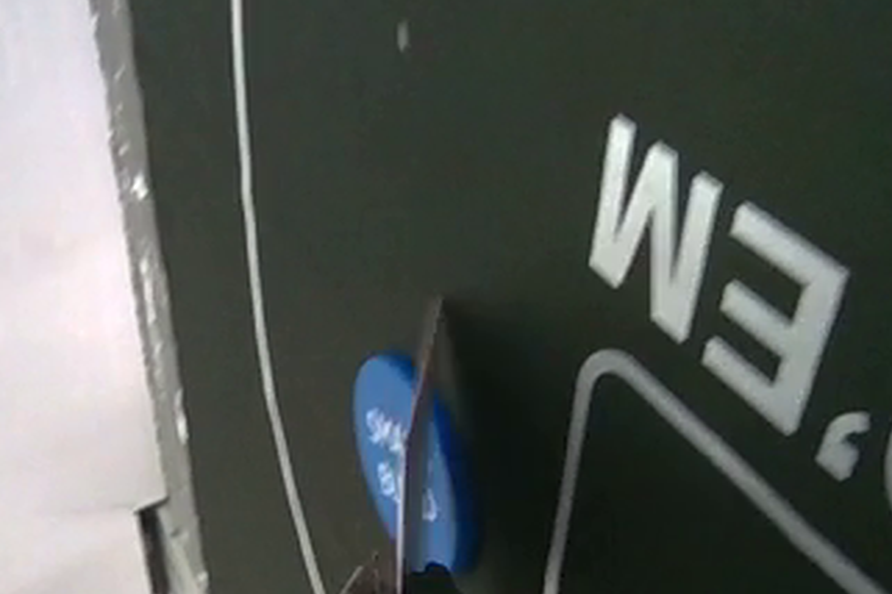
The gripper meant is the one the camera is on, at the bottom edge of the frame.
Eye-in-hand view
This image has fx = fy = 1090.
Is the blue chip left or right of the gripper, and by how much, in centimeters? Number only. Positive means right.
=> -0.3
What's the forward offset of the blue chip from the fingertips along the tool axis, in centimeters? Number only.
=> 7.4
